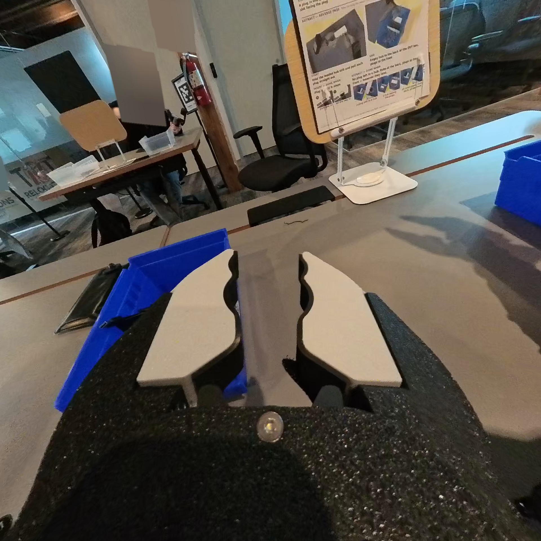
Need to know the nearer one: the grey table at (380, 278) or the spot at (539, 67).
the grey table at (380, 278)
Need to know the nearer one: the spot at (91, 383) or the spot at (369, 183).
the spot at (91, 383)
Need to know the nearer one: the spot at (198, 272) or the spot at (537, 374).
the spot at (198, 272)
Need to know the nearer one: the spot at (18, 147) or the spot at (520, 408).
the spot at (520, 408)
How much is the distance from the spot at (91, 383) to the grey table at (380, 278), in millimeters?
~413 mm
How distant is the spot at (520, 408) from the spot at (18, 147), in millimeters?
~5297 mm
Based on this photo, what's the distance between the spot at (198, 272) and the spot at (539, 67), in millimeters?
~4811 mm
